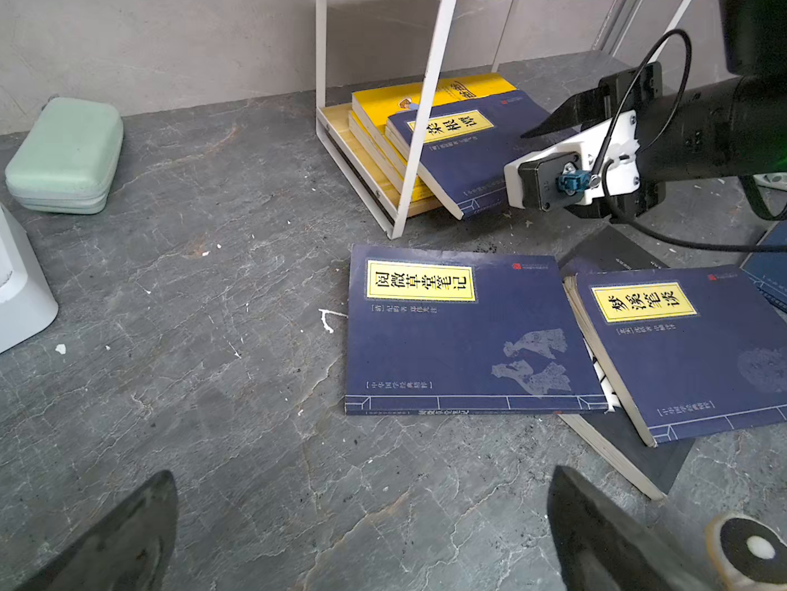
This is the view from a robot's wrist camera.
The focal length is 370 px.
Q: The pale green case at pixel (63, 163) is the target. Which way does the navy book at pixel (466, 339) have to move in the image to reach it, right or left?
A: left
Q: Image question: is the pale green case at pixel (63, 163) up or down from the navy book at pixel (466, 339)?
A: up
